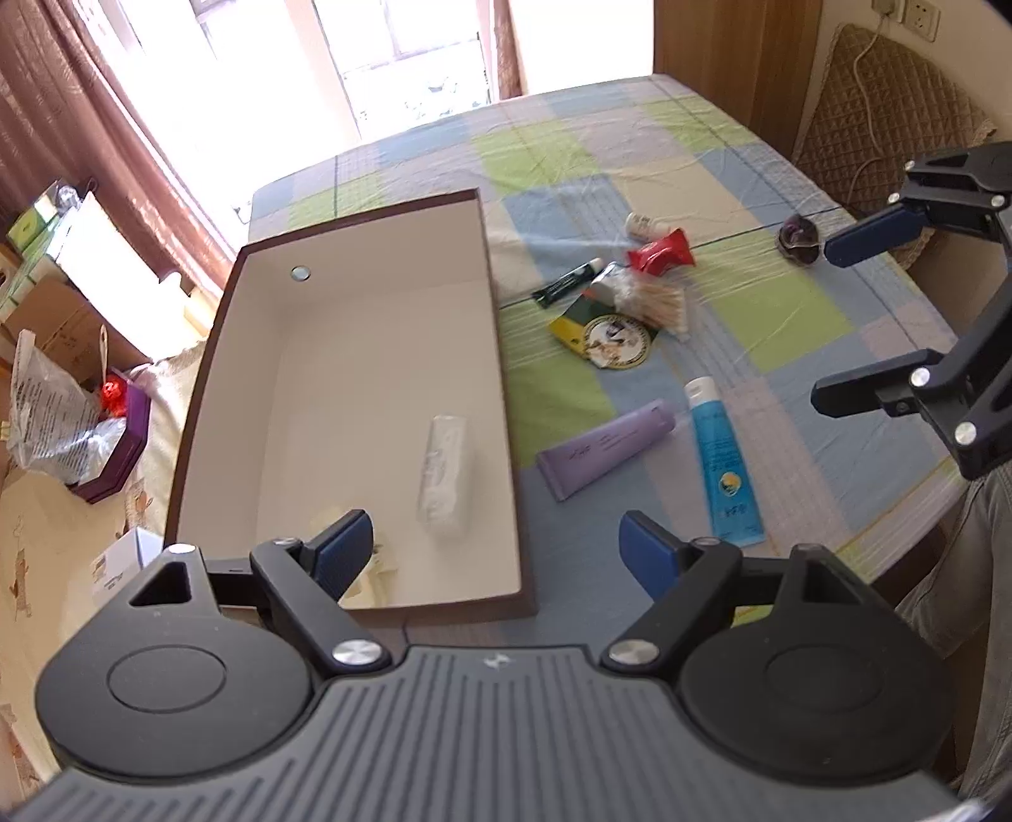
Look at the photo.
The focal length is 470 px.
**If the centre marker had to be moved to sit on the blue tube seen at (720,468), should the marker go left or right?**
Right

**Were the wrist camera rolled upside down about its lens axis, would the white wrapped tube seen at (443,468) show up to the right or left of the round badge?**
Right

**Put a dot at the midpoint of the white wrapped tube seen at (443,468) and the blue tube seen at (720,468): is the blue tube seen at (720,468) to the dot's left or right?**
Right

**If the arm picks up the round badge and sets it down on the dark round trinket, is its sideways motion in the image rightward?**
Yes

